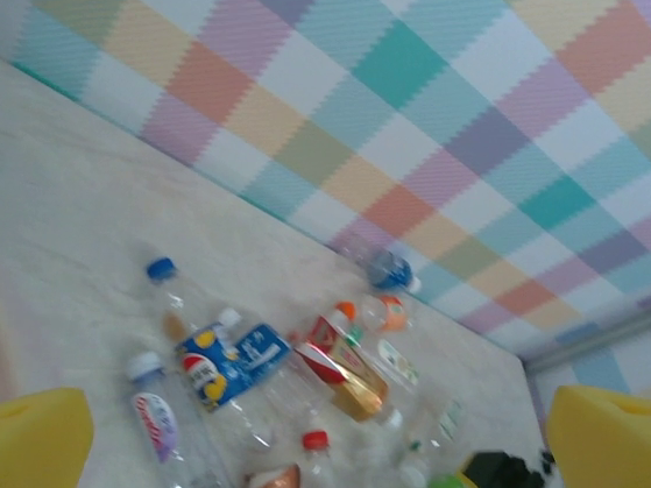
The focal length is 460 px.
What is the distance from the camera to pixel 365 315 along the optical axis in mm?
686

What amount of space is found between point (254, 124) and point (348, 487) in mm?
489

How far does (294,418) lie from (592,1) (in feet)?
1.872

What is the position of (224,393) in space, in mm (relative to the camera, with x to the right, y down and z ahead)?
(-102, 150, 460)

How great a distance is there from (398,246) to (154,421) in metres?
0.515

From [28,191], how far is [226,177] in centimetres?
28.1

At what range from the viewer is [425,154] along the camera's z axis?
2.186ft

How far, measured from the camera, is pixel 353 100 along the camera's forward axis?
1.995 ft

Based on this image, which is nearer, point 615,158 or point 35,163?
point 35,163

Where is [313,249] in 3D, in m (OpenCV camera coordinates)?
(-0.020, 0.009, 0.759)

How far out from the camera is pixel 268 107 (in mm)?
618

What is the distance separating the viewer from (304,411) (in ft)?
1.664

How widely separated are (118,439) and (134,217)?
261 millimetres

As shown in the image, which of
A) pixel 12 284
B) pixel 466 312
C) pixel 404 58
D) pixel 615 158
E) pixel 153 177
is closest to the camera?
pixel 12 284

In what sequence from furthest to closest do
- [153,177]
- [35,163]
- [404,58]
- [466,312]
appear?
[466,312]
[153,177]
[404,58]
[35,163]

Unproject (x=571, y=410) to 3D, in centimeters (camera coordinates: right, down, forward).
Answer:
(4.6, 3.1, 8.7)

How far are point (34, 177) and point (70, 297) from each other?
0.497 feet

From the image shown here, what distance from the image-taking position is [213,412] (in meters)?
0.492

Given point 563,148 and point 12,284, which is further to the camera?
point 563,148

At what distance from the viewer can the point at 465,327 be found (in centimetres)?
97.8

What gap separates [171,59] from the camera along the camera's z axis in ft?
1.879

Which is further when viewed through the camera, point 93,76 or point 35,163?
point 93,76

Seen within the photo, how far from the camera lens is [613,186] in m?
0.700
